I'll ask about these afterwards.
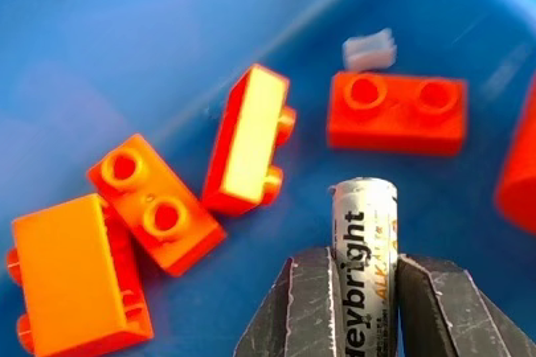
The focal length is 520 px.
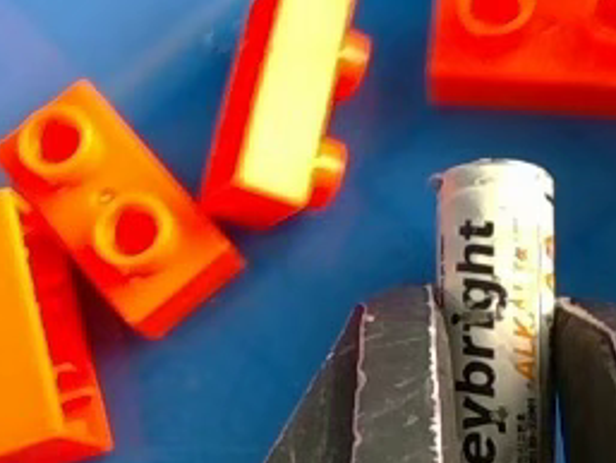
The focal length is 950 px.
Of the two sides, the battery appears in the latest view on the right.
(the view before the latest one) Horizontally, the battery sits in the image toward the right.
